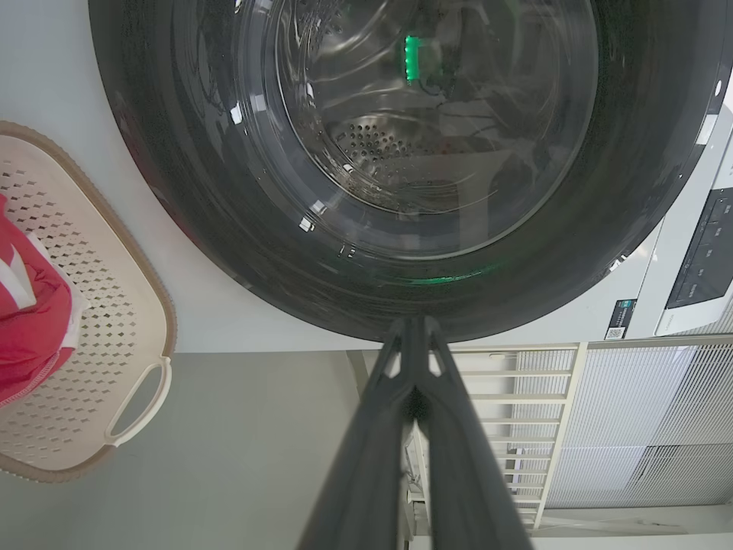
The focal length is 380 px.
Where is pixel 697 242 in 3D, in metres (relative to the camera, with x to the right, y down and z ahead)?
(0.360, -0.035, 0.357)

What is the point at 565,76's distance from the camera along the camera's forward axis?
0.948ft

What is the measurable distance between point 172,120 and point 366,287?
0.232 meters

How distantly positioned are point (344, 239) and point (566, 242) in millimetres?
226

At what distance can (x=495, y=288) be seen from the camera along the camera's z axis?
37.7 centimetres

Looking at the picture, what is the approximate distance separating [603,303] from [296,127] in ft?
1.308

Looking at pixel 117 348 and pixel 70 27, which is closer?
pixel 70 27

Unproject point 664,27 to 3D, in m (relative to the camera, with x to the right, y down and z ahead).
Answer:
(0.208, -0.175, 0.225)

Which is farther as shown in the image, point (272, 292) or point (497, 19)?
point (272, 292)

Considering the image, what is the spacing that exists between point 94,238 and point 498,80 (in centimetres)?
45.5

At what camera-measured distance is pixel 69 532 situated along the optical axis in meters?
0.498

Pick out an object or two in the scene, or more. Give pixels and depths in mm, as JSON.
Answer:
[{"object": "washing machine", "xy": [40, 46], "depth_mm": 343}, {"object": "cream basket", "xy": [124, 305], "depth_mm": 488}]

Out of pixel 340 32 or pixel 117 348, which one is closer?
pixel 340 32

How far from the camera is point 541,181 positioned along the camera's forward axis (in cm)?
33.7

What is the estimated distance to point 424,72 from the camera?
33.0 cm

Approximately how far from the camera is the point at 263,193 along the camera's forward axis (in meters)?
0.375

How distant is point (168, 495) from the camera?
670 millimetres

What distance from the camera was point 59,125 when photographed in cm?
38.6
